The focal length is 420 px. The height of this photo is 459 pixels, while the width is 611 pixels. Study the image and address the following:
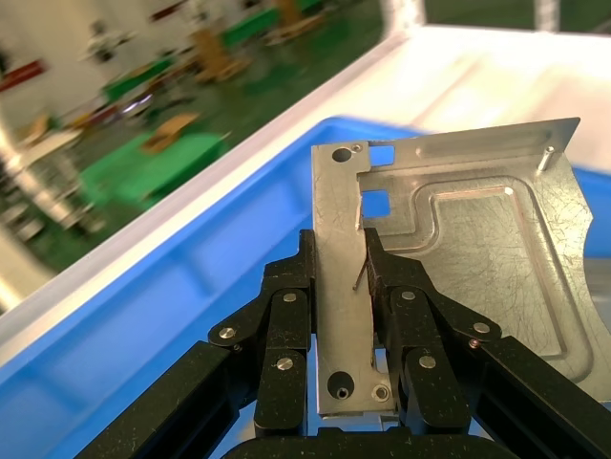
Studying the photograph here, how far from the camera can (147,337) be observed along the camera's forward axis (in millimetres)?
335

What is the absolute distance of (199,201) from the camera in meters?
0.478

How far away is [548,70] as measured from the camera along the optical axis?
1.673 feet

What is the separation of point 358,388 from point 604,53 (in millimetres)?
559

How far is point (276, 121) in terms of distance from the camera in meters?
0.561

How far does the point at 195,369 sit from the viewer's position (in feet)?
0.302

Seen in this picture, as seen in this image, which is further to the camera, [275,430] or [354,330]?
[354,330]

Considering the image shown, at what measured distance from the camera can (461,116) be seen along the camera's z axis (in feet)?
1.619

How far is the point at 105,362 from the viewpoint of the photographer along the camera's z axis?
1.040 ft

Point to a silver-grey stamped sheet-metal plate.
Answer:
(469, 259)

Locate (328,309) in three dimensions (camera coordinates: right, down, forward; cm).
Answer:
(0.8, 2.8, 14.4)

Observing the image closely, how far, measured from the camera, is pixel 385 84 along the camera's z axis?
58.4cm

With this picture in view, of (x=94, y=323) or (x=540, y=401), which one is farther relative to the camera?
(x=94, y=323)

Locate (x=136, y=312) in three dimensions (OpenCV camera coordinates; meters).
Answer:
(-0.132, 0.064, 0.324)

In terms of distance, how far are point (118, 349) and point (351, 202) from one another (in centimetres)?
24.8

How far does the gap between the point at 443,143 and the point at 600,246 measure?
190 mm

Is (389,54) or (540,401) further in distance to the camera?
(389,54)

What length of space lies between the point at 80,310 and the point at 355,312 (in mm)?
244
